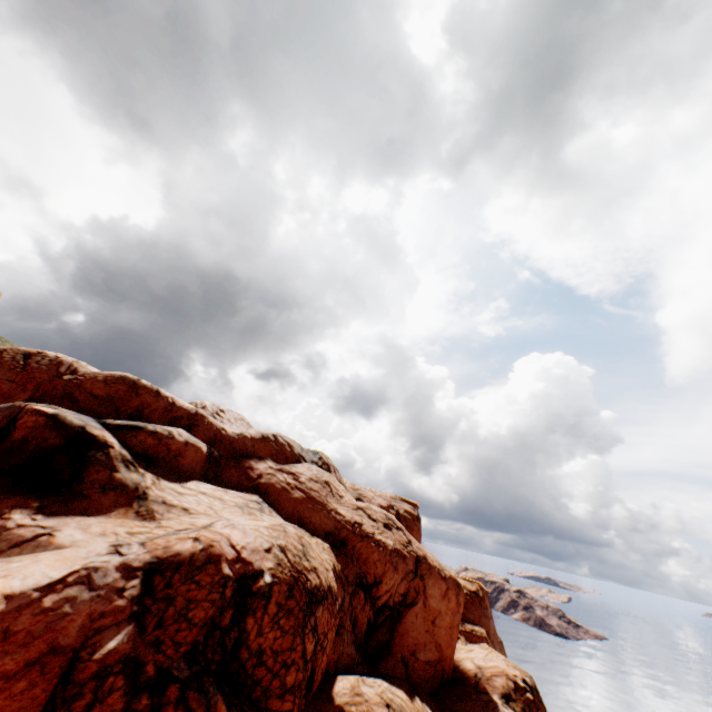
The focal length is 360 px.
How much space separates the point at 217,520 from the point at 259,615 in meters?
5.53

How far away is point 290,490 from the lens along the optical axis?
2922 centimetres

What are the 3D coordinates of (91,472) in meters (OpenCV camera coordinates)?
(-14.17, 6.24, 19.09)

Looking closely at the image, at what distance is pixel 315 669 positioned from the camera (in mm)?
17188

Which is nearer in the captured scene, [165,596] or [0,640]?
[0,640]

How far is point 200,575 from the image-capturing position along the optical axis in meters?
14.6

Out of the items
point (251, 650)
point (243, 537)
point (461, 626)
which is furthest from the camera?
point (461, 626)

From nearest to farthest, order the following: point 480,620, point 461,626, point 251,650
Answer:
point 251,650
point 461,626
point 480,620

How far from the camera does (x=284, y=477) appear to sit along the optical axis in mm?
30016

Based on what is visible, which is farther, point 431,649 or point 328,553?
point 431,649

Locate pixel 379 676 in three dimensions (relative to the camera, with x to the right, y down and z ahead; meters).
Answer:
(1.45, 19.45, 21.58)

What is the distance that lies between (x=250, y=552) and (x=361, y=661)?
13047mm

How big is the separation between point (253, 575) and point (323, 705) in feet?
25.2

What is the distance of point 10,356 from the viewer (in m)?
25.6

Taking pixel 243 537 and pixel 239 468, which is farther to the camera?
pixel 239 468

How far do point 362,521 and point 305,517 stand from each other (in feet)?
16.8

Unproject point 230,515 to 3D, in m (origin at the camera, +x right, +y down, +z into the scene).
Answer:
(-7.36, 9.39, 20.94)

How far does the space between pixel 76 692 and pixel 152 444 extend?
47.3 ft

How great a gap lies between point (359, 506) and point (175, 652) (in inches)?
850

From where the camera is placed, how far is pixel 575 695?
71.2m

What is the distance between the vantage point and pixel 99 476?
1908 centimetres

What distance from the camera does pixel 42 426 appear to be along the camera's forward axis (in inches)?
770

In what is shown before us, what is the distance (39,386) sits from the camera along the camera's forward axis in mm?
25016
